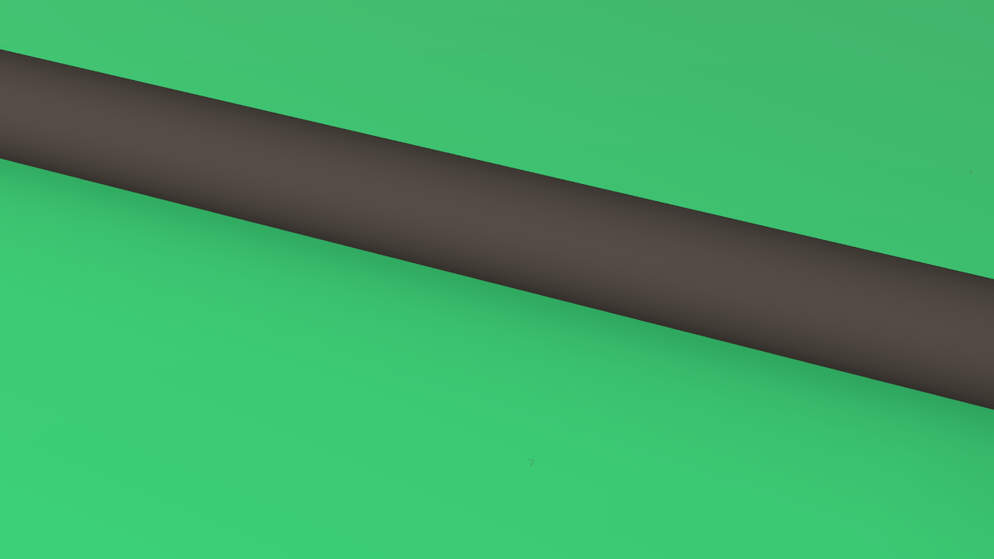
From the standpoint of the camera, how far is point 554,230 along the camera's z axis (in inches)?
15.17

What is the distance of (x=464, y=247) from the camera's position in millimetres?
393

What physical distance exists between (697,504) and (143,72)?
0.220 meters

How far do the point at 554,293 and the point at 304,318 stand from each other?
0.052 metres

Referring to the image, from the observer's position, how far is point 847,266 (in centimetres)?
36.9

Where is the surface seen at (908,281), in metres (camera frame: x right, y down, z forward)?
(0.079, 0.000, 0.366)

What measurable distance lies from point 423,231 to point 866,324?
93mm

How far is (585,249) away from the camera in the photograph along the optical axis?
1.256 feet

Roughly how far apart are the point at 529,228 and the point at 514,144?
0.083 metres

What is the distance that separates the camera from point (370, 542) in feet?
1.073

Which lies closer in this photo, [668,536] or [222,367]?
[668,536]

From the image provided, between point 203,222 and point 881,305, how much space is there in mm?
153

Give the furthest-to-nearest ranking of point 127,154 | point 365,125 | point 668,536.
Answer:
point 365,125
point 127,154
point 668,536

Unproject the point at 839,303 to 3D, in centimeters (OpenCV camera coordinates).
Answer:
(6.6, 0.5, 36.7)

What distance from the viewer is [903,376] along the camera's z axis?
367 millimetres

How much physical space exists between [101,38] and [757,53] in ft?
0.588

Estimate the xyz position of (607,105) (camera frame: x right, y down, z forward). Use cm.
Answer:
(2.9, -4.5, 48.9)

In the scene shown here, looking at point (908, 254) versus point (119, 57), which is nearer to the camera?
point (908, 254)

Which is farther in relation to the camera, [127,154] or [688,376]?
[127,154]

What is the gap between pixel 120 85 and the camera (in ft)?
1.393

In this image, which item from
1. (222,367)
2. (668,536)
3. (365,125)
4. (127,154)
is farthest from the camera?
(365,125)

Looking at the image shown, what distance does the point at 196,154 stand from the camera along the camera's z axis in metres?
0.411

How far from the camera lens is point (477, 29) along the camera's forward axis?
52.9 cm
